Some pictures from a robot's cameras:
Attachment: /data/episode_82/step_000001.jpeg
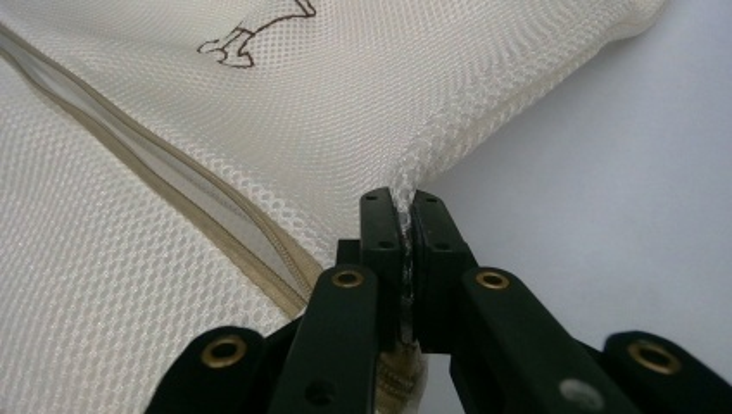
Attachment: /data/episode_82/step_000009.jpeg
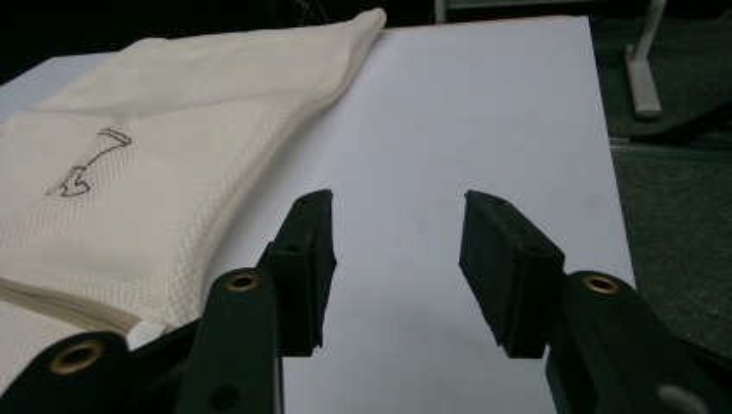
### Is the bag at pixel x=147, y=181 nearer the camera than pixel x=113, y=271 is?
No

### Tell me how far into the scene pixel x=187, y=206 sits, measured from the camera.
26.1cm

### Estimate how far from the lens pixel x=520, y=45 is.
34.4cm

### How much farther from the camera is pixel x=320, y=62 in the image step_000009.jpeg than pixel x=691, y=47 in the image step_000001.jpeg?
17.4cm

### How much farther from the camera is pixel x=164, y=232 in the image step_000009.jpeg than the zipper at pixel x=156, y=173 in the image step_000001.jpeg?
10.3cm

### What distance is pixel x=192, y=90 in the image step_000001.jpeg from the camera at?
18.3cm

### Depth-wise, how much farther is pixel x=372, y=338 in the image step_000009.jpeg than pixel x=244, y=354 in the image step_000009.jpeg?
12.3cm

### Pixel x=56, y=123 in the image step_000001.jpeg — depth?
17.0cm

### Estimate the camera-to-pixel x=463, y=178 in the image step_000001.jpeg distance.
17.1cm

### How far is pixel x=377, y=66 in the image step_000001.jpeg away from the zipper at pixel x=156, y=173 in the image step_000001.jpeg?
11.9cm

